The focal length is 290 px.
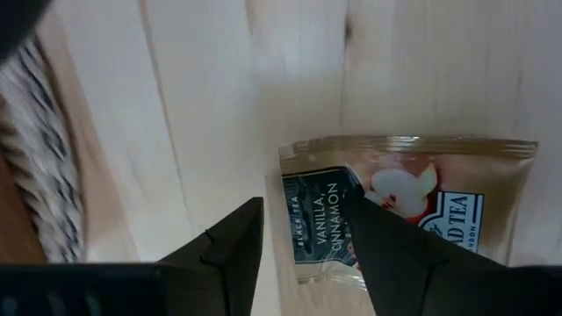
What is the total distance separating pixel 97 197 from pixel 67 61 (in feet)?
0.203

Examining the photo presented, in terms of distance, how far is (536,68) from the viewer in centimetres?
6.3

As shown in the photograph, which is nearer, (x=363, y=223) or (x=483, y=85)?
(x=483, y=85)

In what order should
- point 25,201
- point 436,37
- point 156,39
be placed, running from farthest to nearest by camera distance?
point 25,201 > point 156,39 > point 436,37

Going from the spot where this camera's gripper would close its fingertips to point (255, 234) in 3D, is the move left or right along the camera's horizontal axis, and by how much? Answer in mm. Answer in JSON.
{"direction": "left", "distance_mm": 19}

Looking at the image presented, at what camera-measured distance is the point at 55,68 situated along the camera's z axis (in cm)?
10.6

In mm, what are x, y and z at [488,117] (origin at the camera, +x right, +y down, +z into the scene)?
(51, -11, 70)

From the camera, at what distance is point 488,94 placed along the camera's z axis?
0.068 metres

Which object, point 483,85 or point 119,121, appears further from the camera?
point 119,121

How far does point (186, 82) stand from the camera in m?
0.092

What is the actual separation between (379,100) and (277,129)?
0.103ft

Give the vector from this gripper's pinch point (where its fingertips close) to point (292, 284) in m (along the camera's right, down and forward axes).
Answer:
(-0.006, 0.033, 0.009)

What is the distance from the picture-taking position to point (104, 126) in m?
0.111

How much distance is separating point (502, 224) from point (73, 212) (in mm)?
182

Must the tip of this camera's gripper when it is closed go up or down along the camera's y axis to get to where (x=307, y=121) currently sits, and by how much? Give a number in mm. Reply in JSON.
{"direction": "up", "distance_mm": 31}

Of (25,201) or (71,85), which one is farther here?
(25,201)

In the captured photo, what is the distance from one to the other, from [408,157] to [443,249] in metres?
0.027

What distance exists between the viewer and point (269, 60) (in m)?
0.080

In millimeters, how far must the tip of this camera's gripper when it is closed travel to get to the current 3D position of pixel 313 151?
30

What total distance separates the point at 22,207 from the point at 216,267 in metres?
0.162

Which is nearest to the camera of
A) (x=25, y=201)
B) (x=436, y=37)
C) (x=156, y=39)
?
(x=436, y=37)

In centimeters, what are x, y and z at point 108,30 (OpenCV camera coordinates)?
(-5.7, -4.3, 9.2)

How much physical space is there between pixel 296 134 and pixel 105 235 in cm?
12.0

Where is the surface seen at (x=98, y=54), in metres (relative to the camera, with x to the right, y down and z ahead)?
(-0.064, -0.037, 0.097)

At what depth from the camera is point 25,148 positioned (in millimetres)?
132

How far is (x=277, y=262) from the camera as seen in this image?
0.115 meters

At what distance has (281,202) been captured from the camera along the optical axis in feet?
0.332
